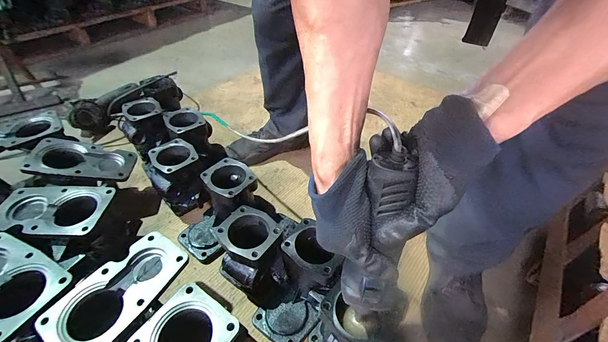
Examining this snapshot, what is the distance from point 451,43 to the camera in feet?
5.163

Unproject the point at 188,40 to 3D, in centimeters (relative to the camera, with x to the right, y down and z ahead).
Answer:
(-57.0, -64.9, 142.4)

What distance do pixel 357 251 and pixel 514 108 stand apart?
0.179 metres

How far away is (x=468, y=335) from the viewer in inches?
18.71

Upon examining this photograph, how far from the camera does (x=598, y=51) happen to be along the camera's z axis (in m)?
0.205

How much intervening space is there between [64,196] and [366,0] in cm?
62.5

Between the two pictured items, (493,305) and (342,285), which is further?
(493,305)

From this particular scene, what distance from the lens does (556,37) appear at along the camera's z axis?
0.721 feet

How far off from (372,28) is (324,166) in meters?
0.131

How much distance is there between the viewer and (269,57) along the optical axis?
1.727 ft

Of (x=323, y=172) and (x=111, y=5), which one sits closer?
(x=323, y=172)

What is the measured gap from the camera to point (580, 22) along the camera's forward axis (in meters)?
0.211

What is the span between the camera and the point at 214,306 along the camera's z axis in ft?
1.345

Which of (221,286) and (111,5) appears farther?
(111,5)

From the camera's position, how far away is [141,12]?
1.436 metres

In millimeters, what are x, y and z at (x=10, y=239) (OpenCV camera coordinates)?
(-488, 114, 477)

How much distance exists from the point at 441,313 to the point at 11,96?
1430 mm

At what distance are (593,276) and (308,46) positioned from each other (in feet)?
1.552

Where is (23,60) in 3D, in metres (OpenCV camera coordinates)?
(-1.020, -0.403, 1.043)

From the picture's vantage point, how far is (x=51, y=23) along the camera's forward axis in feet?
3.867

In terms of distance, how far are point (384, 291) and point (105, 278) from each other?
0.409 m

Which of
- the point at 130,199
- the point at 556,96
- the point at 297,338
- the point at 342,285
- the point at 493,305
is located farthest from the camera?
the point at 130,199

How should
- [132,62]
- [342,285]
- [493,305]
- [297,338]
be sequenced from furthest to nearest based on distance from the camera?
[132,62]
[493,305]
[297,338]
[342,285]
